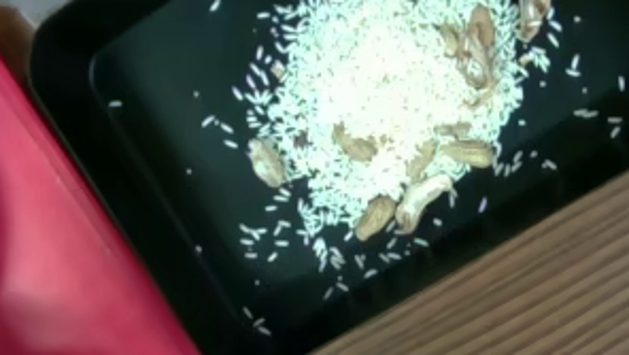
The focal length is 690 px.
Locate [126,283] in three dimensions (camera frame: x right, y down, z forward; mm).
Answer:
(-96, 55, 355)

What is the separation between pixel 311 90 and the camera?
1.099ft

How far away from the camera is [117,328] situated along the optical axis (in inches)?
14.06

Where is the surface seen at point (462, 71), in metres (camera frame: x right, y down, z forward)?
(0.069, -0.049, 0.323)

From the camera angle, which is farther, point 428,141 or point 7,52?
point 7,52

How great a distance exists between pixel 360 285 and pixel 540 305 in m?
0.089

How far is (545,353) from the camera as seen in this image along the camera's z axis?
0.332 meters

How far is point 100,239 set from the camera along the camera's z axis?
356mm

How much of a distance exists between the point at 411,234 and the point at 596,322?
0.101 meters

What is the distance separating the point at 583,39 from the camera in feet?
1.044

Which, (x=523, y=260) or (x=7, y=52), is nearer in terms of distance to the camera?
(x=523, y=260)

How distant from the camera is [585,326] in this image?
1.078 ft

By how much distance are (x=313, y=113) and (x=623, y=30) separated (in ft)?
0.488

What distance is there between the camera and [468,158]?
1.069 feet

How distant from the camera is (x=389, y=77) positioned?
1.078 ft

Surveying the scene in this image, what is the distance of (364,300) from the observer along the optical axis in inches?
13.15

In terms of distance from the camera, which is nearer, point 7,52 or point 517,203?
point 517,203

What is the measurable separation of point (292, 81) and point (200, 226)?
0.278ft

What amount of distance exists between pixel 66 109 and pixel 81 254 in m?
0.076

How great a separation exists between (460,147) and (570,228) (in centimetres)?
6.7

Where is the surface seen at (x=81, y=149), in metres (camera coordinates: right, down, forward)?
(-0.107, -0.012, 0.325)
